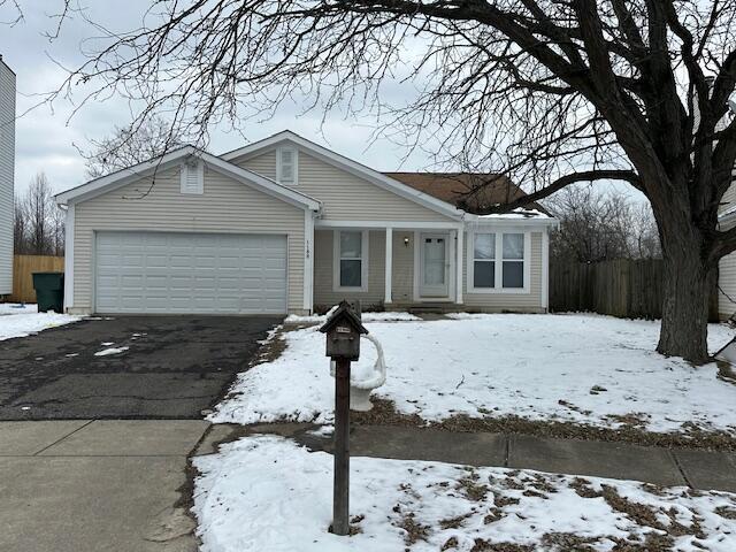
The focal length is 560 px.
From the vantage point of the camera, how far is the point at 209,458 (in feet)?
15.5

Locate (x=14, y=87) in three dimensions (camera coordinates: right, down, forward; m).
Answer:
(-12.73, -6.77, 20.23)

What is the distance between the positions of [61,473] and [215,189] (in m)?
11.4

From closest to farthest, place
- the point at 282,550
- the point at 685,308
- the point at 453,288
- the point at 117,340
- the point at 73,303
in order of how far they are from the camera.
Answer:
the point at 282,550 < the point at 685,308 < the point at 117,340 < the point at 73,303 < the point at 453,288

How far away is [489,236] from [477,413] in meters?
12.5

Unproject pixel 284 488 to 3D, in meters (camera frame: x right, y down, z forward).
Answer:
(-0.59, 1.50, 3.96)

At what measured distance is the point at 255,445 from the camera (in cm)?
496

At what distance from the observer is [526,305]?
1778 centimetres

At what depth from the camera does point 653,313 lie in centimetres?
1570

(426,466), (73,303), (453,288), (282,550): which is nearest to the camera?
(282,550)

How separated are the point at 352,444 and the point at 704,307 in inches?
221

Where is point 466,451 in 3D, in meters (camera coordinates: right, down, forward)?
(0.87, 1.55, 4.96)

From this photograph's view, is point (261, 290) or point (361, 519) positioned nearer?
point (361, 519)

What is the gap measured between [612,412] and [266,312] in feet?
34.8

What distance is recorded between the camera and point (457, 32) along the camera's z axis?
7824mm

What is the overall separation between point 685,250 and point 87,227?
13654 mm

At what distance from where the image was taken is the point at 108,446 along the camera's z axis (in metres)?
5.04

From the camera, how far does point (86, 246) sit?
14688 mm

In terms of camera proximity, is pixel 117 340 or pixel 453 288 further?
pixel 453 288

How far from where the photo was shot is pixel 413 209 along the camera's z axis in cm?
1694

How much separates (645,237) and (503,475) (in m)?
45.7

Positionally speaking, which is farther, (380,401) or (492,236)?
(492,236)

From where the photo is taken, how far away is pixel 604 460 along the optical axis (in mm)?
4770
